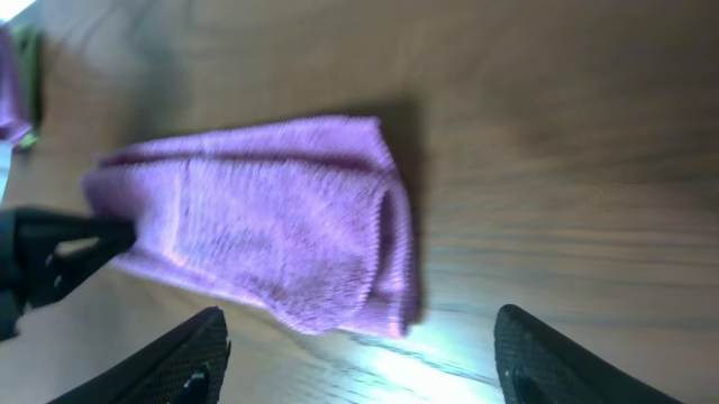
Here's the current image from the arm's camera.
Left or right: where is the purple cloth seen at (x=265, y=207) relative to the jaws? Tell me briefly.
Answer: Horizontally, the purple cloth seen at (x=265, y=207) is offset from the gripper to the left.
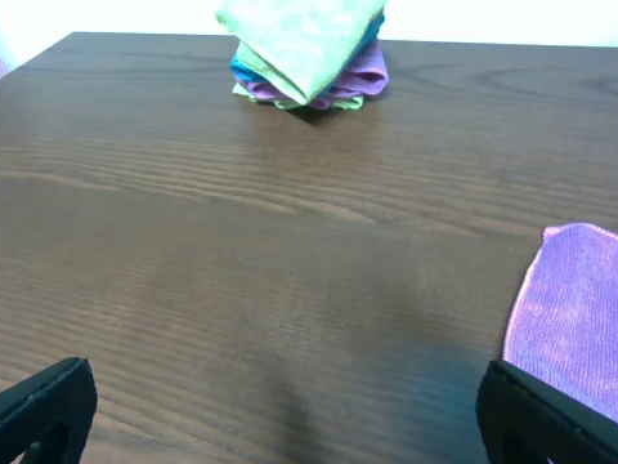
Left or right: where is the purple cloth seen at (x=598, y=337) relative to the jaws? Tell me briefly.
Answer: Horizontally, the purple cloth seen at (x=598, y=337) is offset from the gripper to the right.
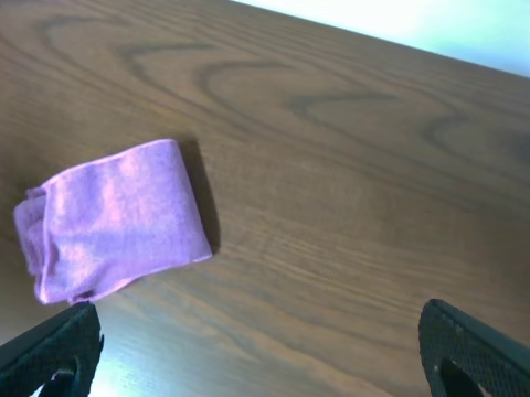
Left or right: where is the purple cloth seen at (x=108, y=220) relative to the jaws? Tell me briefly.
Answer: Horizontally, the purple cloth seen at (x=108, y=220) is offset from the gripper to the left.
